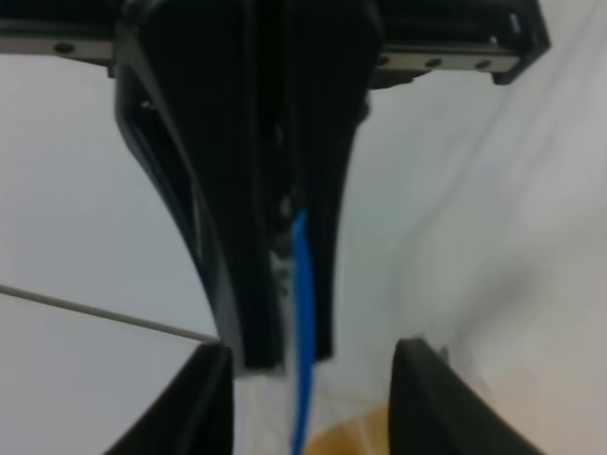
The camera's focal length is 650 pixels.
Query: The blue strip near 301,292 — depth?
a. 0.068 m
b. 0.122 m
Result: b. 0.122 m
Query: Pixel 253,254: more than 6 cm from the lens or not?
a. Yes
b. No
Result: a. Yes
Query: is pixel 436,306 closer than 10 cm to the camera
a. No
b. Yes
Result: a. No
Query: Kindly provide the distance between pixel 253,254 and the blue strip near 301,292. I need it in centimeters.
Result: 1.2 cm.
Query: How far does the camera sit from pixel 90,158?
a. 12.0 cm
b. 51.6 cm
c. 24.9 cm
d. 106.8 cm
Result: b. 51.6 cm
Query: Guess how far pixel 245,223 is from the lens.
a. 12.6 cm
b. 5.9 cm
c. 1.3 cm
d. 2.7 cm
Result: a. 12.6 cm
